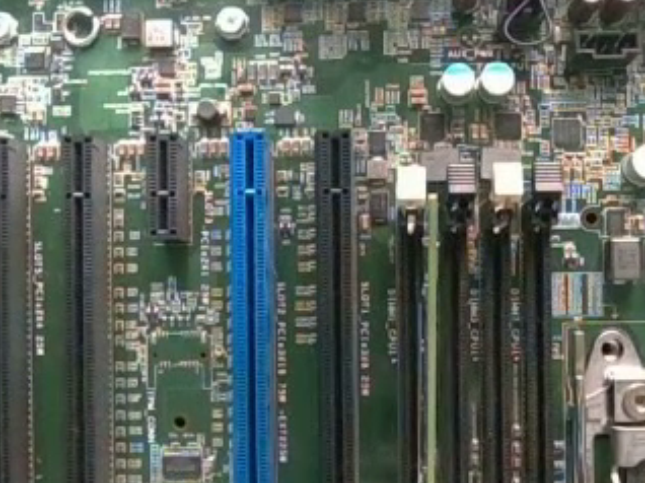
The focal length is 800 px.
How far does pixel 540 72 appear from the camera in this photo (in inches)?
7.87

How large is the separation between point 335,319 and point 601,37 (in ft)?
0.304

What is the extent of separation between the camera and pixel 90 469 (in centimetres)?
19.4

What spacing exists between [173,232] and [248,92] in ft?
0.131

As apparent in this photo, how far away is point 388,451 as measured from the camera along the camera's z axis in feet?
0.634

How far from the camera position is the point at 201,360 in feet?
0.655

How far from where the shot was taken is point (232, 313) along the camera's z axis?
19.2 cm

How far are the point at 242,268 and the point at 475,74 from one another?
0.247ft

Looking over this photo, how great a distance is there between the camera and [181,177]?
0.656ft

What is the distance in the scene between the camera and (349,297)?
194 mm

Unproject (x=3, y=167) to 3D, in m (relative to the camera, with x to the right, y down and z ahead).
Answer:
(-0.076, -0.017, 0.200)

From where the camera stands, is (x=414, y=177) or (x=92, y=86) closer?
(x=414, y=177)

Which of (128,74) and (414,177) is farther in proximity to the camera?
(128,74)

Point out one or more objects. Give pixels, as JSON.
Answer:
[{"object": "ram", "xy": [433, 388]}]

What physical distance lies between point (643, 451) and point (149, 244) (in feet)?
0.429

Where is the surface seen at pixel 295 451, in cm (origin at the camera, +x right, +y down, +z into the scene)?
(-0.7, 5.2, 19.5)

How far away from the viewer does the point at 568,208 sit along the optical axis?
0.642 feet
